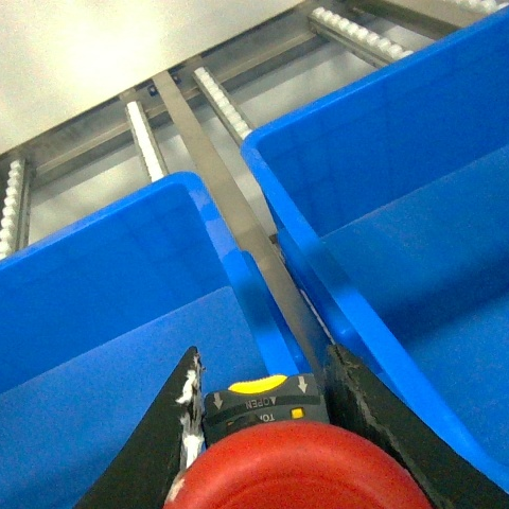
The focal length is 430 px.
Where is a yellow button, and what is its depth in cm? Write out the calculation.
Pixel: (266, 384)
Endpoints: (230, 391), (286, 380)
Apparent size = √((286 - 230)² + (391 - 380)²) = 57 px
Real size ≈ 1.2 cm
Depth = focal length · real size / apparent size = 430 · 1.2 / 57 = 9.1 cm
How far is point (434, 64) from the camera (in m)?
0.378
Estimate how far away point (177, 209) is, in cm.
39.2
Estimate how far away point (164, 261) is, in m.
0.429
